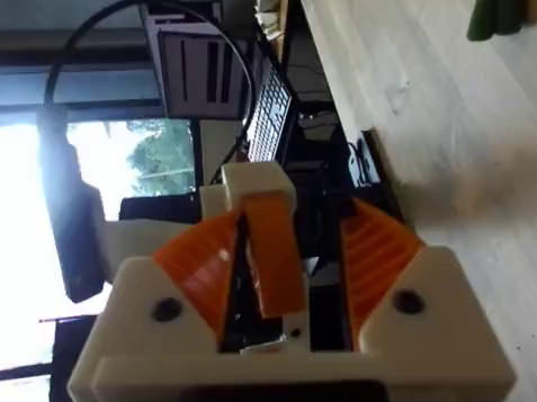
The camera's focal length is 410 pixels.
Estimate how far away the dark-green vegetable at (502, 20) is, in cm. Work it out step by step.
True span ≈ 3.5 cm
Opposite edges: (470, 20), (529, 20)
Span in the image = 529 - 470 = 59 px
Distance = focal length · true span / span in the image = 410 · 3.5 / 59 = 24.3 cm
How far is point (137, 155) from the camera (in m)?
3.511
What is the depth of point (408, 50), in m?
0.396
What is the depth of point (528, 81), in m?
0.250
